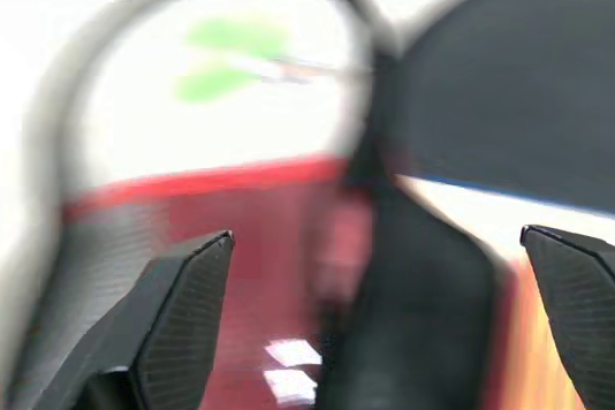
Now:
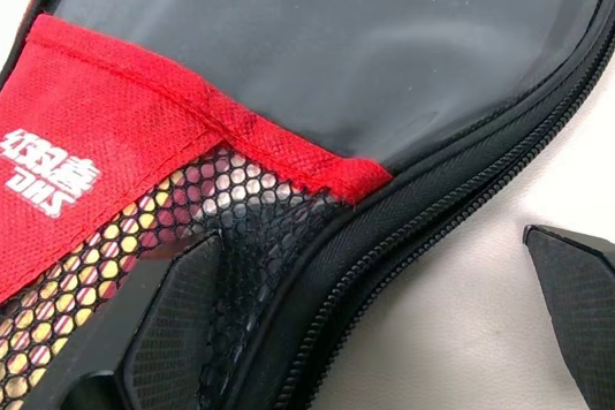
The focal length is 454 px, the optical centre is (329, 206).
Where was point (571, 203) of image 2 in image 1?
out of view
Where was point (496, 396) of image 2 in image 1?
out of view
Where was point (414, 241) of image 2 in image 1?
out of view
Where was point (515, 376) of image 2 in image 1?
out of view
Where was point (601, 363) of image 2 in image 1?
on the gripper
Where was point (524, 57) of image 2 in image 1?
out of view
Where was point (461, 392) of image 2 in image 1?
out of view
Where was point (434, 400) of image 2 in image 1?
out of view
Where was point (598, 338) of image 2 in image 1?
on the gripper
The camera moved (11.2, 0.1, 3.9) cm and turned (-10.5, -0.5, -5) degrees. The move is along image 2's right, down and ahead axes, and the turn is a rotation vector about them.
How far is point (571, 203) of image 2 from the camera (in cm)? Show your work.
Same point in image 1: out of view, so can't triangulate
Estimated depth: about 10.7 cm
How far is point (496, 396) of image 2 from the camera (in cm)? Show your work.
Same point in image 1: out of view, so can't triangulate
Estimated depth: about 9.4 cm
